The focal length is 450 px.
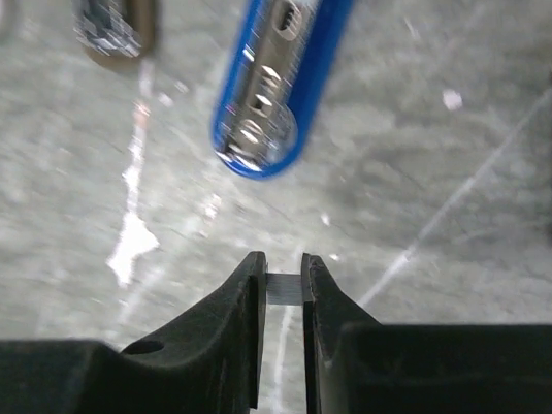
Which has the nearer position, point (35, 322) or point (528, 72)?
point (528, 72)

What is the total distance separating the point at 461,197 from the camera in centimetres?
17.7

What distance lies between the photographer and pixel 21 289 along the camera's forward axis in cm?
22.7

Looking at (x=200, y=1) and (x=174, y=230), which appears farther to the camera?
(x=174, y=230)

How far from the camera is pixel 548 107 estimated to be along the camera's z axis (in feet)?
0.53

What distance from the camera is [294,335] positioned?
211 millimetres

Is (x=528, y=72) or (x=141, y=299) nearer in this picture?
(x=528, y=72)

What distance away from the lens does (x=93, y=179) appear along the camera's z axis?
200 millimetres

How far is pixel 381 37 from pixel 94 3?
0.10 m

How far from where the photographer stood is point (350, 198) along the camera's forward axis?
0.606ft

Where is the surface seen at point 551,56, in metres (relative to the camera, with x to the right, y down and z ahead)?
(0.099, -0.054, 0.155)

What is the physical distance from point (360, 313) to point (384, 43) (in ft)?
0.36

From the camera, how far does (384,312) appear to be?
0.20 metres

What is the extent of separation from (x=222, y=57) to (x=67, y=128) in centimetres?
7.4

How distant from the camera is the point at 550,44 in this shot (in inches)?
6.05

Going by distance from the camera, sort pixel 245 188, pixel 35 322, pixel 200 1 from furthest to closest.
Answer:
pixel 35 322 → pixel 245 188 → pixel 200 1

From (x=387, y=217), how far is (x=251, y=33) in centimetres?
9.0

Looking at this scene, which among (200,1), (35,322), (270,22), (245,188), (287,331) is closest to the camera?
(270,22)

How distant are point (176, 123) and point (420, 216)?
0.11 m

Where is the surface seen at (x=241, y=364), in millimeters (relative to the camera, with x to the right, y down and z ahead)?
(-7, 31, 87)

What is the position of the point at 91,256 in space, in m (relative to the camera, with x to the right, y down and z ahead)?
(-0.086, 0.023, 0.214)

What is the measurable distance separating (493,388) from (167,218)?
0.18 meters

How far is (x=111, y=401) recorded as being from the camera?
3.9 centimetres
